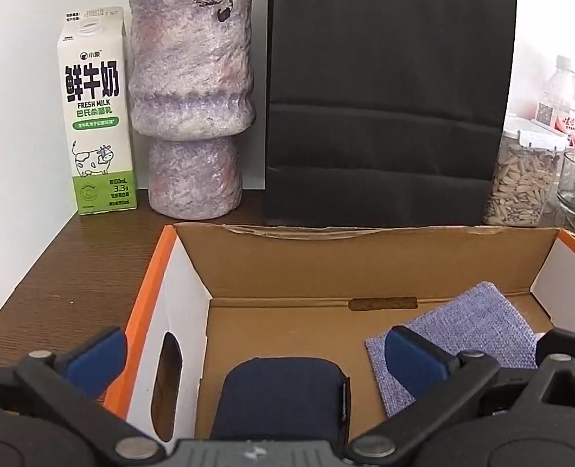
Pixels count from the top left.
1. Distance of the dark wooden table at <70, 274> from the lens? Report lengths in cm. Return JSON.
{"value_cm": 33.2}
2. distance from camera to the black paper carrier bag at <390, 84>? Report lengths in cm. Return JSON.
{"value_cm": 37.4}
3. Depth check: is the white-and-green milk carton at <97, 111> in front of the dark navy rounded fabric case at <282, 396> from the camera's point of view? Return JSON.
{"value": false}
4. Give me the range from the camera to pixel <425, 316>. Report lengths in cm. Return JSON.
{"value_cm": 26.4}
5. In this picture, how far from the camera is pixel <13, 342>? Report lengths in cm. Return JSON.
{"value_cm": 24.8}
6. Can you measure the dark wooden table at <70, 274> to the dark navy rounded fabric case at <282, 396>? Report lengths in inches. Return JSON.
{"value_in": 9.5}
